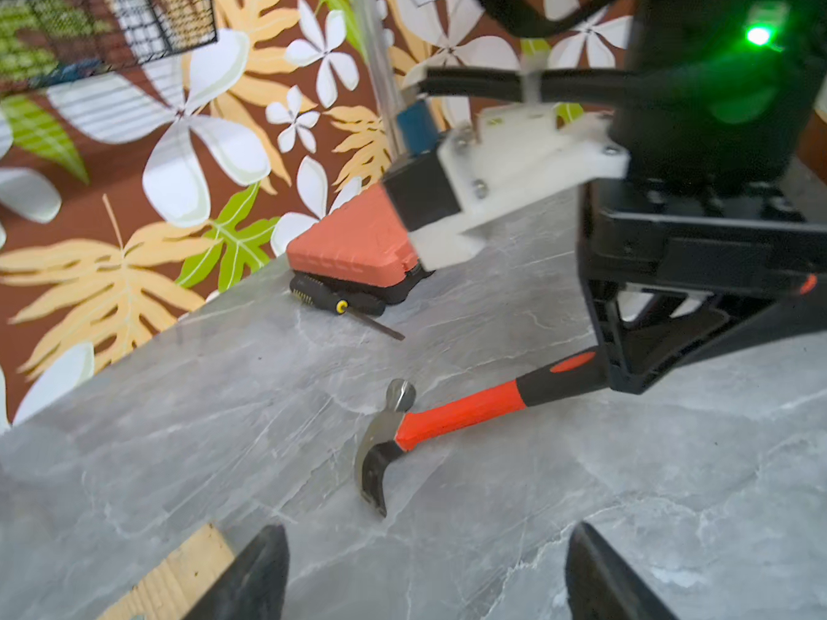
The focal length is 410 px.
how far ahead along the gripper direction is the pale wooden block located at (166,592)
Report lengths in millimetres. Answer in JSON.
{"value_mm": 75}
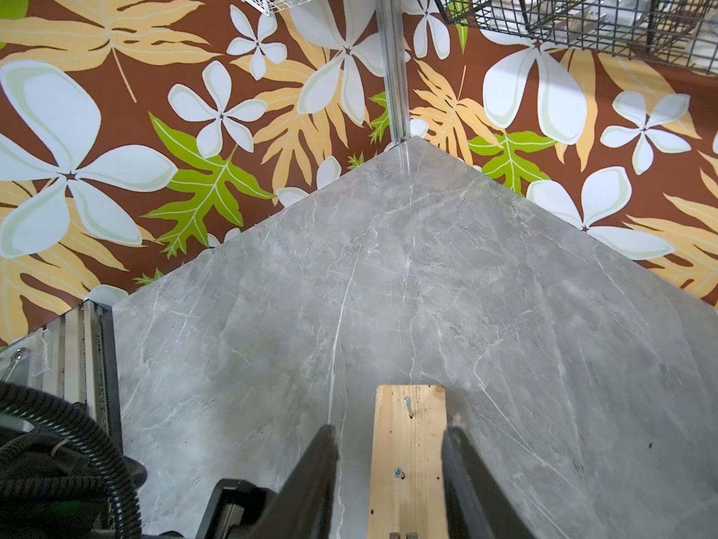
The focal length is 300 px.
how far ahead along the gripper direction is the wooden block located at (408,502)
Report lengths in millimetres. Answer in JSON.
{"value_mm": 100}
